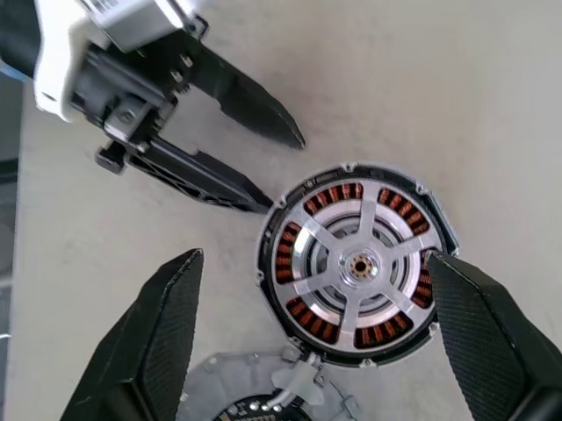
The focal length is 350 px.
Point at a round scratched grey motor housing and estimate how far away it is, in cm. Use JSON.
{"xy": [346, 240], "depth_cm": 13.9}
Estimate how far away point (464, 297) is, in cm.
8.2
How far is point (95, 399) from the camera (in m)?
0.057
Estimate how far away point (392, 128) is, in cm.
21.7
